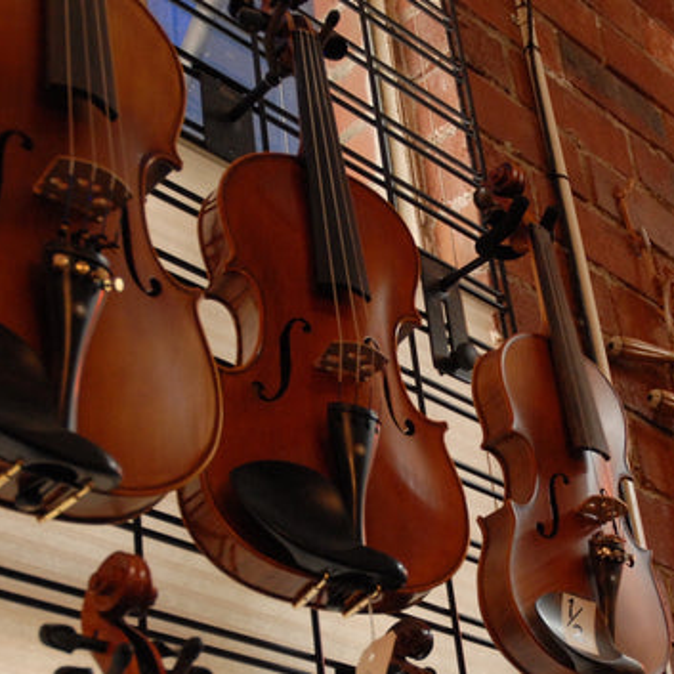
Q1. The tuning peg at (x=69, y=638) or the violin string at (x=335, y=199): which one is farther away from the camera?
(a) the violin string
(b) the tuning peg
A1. (a)

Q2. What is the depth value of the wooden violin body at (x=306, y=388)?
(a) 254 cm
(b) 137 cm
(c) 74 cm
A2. (b)

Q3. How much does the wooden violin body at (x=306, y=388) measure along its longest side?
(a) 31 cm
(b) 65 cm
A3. (a)

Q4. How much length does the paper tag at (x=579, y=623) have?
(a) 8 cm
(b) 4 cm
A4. (b)

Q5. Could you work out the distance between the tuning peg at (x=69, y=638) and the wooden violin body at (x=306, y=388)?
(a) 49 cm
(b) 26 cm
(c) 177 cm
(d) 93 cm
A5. (b)

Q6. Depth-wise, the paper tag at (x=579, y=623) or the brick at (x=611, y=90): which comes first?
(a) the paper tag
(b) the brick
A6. (a)

